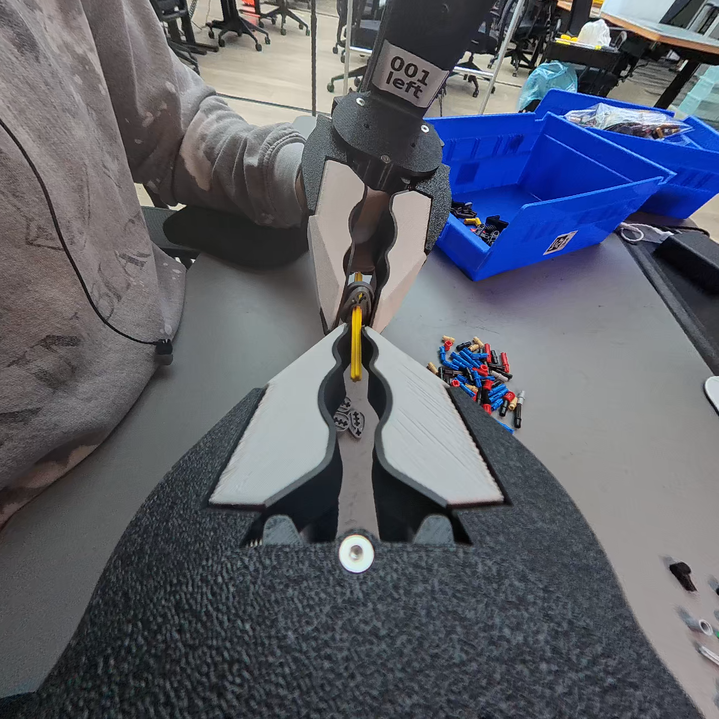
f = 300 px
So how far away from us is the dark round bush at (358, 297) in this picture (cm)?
~15.2 centimetres
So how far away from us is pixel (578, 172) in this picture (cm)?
~46.1 centimetres
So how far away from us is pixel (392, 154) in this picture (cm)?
~18.1 centimetres
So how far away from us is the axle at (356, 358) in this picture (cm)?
~13.3 centimetres
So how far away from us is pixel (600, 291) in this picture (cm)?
~38.8 centimetres
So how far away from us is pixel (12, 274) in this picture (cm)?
~16.2 centimetres
